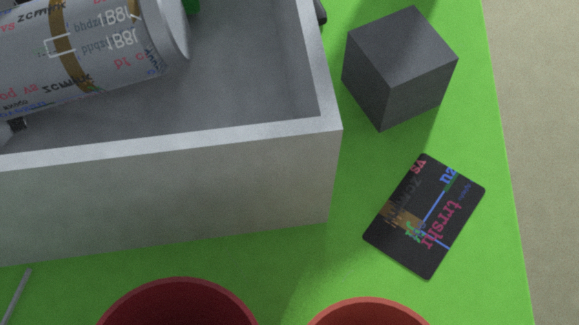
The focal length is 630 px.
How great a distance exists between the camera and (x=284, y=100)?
0.490m

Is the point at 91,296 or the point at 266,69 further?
the point at 266,69

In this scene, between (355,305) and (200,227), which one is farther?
(200,227)

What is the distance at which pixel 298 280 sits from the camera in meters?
0.421

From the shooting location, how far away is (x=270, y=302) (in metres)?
0.413

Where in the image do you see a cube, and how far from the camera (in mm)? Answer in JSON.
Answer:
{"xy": [397, 67], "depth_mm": 440}

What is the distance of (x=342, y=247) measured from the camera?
0.433 metres

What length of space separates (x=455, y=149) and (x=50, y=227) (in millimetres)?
289

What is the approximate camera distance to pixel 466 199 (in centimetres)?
45.3

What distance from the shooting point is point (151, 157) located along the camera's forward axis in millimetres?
332

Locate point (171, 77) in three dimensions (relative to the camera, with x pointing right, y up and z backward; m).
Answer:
(-0.093, 0.068, -0.499)

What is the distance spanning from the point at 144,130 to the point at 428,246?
0.223 m

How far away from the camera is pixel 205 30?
0.524m

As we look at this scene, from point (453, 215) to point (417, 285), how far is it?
6.0 centimetres

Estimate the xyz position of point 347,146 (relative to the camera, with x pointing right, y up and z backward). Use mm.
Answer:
(44, 12, -474)

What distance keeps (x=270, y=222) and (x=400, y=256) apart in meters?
0.091

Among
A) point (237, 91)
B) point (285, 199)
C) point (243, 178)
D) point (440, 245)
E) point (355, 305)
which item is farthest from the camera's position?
point (237, 91)

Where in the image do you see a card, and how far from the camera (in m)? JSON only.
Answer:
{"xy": [424, 215], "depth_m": 0.446}

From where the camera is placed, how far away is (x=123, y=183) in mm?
351
